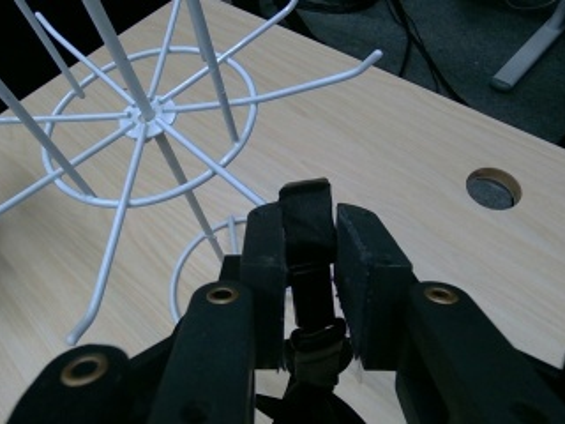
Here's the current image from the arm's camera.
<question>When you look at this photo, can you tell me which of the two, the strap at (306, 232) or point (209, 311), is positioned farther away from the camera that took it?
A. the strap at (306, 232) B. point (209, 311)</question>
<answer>A. the strap at (306, 232)</answer>
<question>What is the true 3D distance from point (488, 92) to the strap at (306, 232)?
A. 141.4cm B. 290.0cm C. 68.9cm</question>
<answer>A. 141.4cm</answer>
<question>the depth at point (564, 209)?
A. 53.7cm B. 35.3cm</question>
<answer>B. 35.3cm</answer>
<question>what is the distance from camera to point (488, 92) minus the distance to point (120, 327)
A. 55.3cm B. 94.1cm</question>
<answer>B. 94.1cm</answer>
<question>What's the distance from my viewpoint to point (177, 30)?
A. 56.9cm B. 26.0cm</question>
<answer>A. 56.9cm</answer>
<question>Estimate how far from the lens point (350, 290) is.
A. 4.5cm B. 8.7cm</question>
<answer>B. 8.7cm</answer>
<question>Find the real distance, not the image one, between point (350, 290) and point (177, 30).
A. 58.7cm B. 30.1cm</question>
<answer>A. 58.7cm</answer>
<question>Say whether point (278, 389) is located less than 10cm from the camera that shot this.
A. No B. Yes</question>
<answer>A. No</answer>
